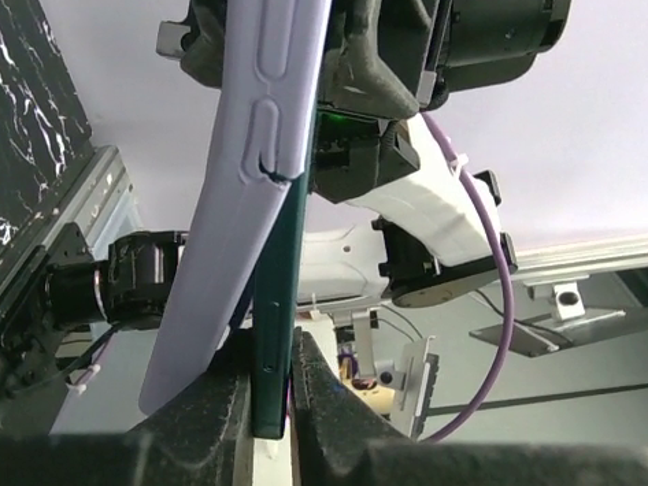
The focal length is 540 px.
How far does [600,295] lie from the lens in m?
3.514

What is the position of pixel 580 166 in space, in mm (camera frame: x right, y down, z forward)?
(359, -106, 789)

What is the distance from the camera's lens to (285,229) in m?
0.095

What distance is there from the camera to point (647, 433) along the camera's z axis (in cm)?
285.2

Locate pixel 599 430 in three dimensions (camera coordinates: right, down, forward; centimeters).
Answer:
(146.6, 100.4, 291.3)

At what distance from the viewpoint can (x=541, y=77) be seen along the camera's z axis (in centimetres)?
70.7

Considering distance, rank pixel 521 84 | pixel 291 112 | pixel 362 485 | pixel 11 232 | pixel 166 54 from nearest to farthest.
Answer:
pixel 362 485 < pixel 291 112 < pixel 166 54 < pixel 11 232 < pixel 521 84

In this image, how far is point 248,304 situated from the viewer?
0.350 ft

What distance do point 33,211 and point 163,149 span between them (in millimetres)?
259

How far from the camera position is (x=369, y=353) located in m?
0.966

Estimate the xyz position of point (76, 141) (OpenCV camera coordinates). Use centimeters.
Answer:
(-30.3, -12.4, 63.9)

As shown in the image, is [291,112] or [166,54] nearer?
[291,112]

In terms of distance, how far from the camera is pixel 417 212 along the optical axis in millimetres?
383

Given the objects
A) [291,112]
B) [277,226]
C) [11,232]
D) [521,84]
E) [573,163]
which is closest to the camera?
[291,112]

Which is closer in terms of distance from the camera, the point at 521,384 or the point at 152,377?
the point at 152,377

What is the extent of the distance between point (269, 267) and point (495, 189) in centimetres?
41.2

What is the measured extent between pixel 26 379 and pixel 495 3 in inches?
18.12

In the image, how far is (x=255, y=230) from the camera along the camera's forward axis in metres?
0.085

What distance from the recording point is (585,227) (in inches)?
33.79

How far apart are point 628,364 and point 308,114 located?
362.1cm

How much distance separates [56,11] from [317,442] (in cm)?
70.1

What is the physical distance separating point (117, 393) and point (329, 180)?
1.599 feet

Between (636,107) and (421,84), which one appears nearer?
(421,84)
